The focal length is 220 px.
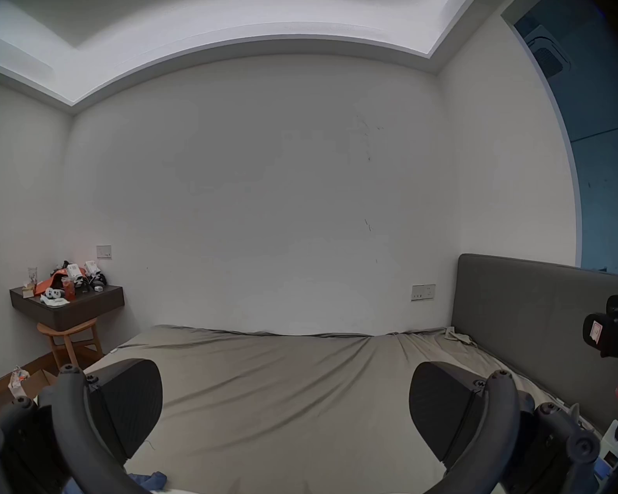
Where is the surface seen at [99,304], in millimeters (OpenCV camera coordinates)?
(-1266, 340, 902)

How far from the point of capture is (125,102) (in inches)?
41.71

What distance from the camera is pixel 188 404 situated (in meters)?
0.549

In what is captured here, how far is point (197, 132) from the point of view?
1.130m

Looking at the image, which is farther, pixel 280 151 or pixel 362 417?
pixel 280 151

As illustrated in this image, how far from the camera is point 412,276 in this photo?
1247mm

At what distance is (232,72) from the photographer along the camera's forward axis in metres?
1.115

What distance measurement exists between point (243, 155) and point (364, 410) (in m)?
1.336

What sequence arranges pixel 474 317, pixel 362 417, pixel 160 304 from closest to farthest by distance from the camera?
pixel 362 417 → pixel 474 317 → pixel 160 304

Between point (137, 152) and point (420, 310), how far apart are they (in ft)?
6.981

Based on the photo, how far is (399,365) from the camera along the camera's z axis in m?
0.879

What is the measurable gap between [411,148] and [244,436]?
5.240ft

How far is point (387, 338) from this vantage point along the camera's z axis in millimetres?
1178

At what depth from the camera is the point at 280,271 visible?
1.203m

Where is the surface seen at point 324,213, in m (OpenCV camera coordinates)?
(0.087, -0.185, 1.201)

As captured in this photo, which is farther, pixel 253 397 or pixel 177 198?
pixel 177 198

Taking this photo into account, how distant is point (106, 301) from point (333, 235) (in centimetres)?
148.0

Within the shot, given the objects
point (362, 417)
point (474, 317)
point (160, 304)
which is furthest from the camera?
point (160, 304)

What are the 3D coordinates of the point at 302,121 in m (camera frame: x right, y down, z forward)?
(-0.027, -0.735, 1.165)

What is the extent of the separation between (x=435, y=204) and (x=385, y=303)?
2.242 feet

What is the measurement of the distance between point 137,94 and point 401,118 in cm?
189.6

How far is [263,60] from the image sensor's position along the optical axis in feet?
3.678
